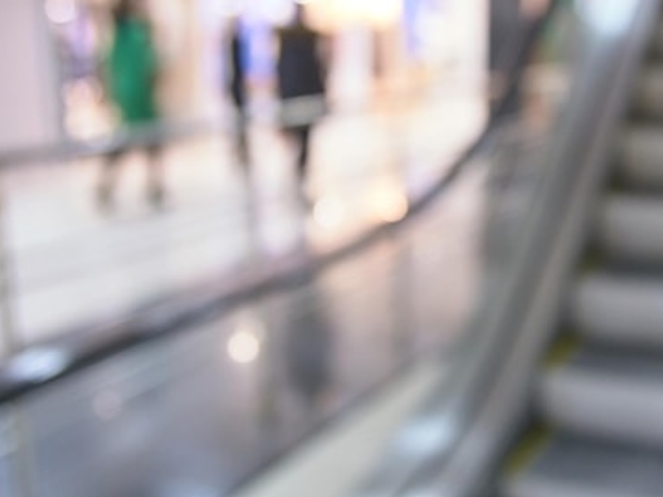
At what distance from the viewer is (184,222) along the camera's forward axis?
229 inches

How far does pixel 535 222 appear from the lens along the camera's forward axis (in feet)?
8.10

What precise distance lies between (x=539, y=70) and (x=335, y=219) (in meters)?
3.43

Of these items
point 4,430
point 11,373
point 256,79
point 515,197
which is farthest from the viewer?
point 256,79

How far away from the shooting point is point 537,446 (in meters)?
2.33

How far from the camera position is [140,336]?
1932 mm

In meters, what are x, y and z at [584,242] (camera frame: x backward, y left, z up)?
(-2.66, -0.76, 0.02)

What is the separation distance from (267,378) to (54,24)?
1.53m

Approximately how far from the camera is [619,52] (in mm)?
2792

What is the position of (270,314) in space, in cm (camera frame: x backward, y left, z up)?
(-390, 26, -28)

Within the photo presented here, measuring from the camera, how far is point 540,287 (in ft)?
8.01

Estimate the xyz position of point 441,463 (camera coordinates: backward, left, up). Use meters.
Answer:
(-2.15, -0.26, -0.51)

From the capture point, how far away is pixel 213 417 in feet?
11.4

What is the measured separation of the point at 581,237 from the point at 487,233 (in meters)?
1.37

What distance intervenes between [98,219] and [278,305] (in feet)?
4.89

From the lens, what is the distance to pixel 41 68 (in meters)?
3.05

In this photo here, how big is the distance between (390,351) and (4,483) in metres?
1.81

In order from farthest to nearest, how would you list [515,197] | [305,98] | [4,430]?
[305,98] → [515,197] → [4,430]

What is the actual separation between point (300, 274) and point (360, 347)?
1.79 m

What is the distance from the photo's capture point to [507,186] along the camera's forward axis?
354 centimetres

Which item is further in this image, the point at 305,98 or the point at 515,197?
the point at 305,98

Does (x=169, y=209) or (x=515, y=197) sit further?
(x=169, y=209)

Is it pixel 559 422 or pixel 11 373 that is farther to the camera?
pixel 559 422
